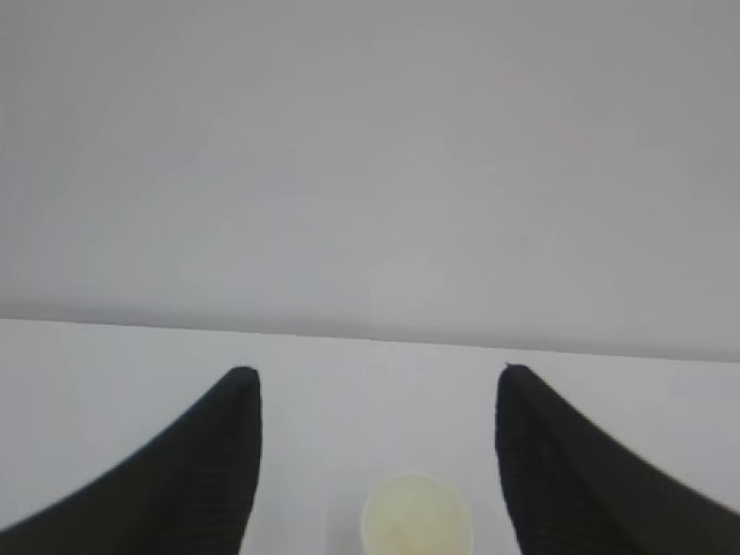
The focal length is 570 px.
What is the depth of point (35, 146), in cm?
51.3
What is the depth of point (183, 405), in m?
0.50
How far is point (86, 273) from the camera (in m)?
0.59
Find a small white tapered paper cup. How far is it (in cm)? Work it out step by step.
Location: (416, 515)
Edges: (362, 515), (468, 515)
Size in pixels = 468 - 362 = 106 px
Actual size ≈ 6.8 cm
Depth = focal length · actual size / size in pixels = 570 · 6.8 / 106 = 36.6 cm
